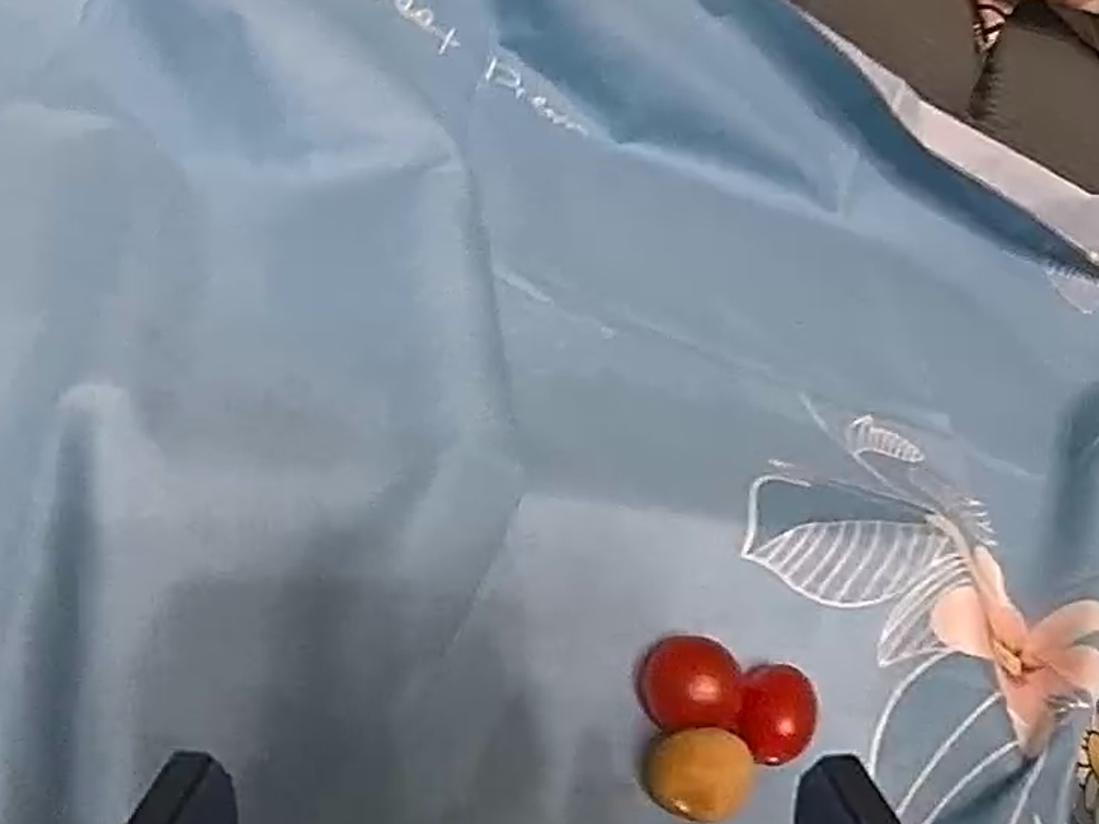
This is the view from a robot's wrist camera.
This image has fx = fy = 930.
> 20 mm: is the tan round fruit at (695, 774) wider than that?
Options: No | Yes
Yes
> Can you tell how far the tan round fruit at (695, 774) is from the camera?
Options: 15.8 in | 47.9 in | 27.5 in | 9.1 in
9.1 in
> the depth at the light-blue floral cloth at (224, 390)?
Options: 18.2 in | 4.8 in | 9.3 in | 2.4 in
9.3 in
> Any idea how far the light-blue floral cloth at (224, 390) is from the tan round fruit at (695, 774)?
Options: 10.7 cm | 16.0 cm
16.0 cm
